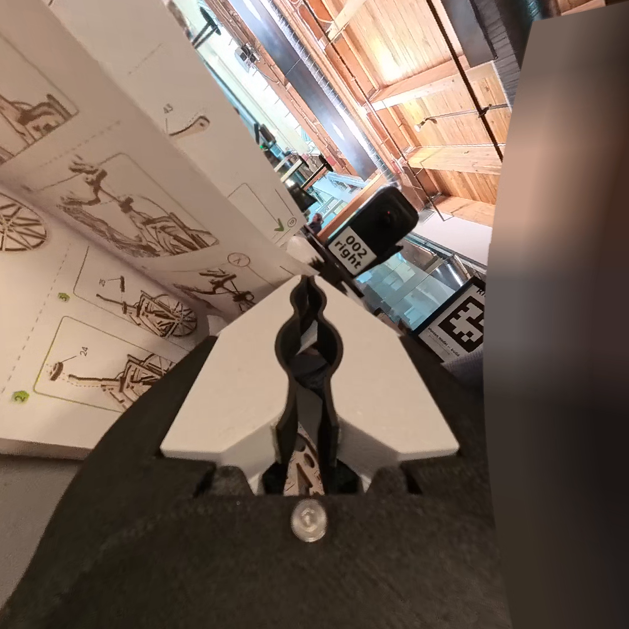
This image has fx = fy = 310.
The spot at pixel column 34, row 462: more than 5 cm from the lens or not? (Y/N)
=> Y
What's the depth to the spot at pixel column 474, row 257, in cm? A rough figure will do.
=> 497 cm
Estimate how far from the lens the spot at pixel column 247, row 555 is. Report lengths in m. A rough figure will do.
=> 0.05 m
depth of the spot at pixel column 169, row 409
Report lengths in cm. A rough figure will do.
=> 7 cm
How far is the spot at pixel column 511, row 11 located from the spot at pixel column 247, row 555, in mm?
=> 2896 mm
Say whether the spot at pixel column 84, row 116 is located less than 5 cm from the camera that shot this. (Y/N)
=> N
